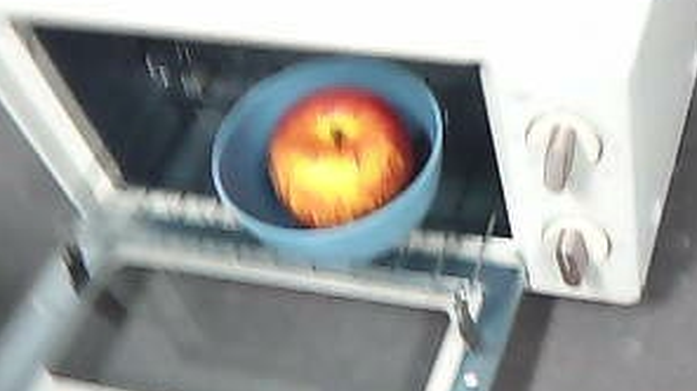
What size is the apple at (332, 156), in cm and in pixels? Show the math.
Actual size ≈ 7.3 cm
Edges: (274, 186), (402, 122)
Size in pixels = √((402 - 274)² + (186 - 122)²) = 143 px
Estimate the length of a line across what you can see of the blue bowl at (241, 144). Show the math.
Actual size ≈ 11.5 cm
Edges: (213, 162), (439, 162)
Size in pixels = 439 - 213 = 226 px
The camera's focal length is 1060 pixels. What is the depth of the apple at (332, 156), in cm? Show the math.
Depth = focal length · actual size / size in pixels = 1060 · 7.3 / 143 = 54.1 cm
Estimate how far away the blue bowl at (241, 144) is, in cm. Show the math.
Depth = focal length · actual size / size in pixels = 1060 · 11.5 / 226 = 53.9 cm
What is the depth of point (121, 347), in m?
0.656
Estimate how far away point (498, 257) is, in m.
0.605
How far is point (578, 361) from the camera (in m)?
0.617
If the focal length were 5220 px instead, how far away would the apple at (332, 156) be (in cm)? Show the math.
Depth = focal length · actual size / size in pixels = 5220 · 7.3 / 143 = 266.5 cm
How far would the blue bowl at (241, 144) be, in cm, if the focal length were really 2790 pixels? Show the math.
Depth = focal length · actual size / size in pixels = 2790 · 11.5 / 226 = 142.0 cm
